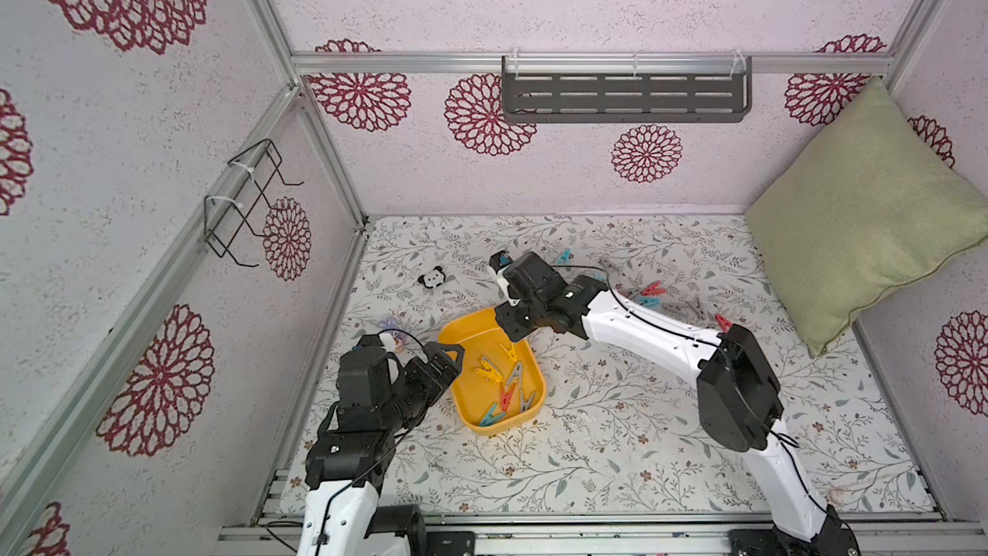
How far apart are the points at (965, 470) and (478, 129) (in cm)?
113.4
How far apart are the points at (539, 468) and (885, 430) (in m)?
0.65
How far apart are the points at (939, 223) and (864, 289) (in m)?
0.17
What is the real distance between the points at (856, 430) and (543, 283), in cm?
66.7
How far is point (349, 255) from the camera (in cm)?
122.8
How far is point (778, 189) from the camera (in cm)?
114.5
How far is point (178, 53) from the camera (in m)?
0.69
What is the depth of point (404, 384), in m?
0.69
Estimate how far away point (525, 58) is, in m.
0.94
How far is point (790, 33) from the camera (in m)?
0.93
